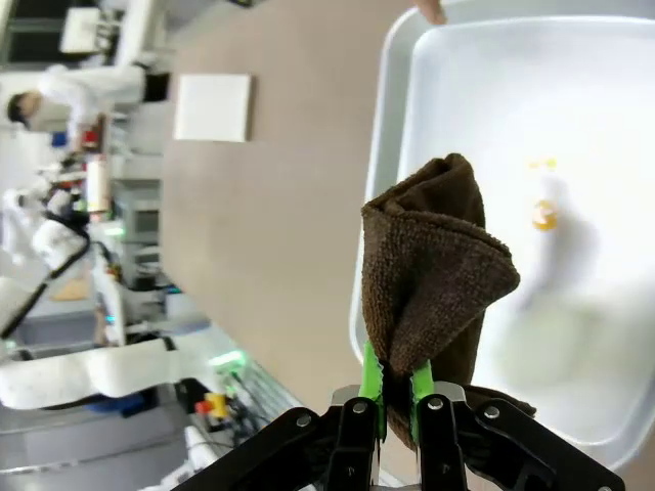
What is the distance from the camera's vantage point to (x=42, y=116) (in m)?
4.085

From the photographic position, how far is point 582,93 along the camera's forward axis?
0.670 feet

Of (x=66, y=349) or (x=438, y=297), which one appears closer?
(x=438, y=297)

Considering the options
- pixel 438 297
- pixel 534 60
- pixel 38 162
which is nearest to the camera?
pixel 438 297

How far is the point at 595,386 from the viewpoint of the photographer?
0.705ft

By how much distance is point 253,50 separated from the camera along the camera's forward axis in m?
0.532

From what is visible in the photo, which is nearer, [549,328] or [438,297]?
[438,297]

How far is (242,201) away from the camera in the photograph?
0.577 metres

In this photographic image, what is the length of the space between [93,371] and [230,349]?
0.340 meters

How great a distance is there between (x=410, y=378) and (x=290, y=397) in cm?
61.0

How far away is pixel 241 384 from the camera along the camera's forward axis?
848 mm

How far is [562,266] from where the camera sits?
235mm

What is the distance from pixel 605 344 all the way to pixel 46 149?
6.132 m

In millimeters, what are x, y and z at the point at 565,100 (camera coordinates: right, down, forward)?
(179, -115, 216)

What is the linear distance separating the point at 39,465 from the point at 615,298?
4.619 m

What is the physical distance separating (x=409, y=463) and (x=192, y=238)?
600mm

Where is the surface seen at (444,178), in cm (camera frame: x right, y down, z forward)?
(4.5, -2.9, 13.1)

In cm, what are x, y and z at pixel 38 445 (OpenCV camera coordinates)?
(-311.6, 207.4, 285.3)

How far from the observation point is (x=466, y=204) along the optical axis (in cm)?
13.6

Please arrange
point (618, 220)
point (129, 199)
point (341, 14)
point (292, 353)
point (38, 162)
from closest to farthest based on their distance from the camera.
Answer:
point (618, 220), point (341, 14), point (292, 353), point (129, 199), point (38, 162)

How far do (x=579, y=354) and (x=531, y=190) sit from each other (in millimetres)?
129

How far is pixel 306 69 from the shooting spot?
435 mm

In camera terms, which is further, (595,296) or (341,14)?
(341,14)
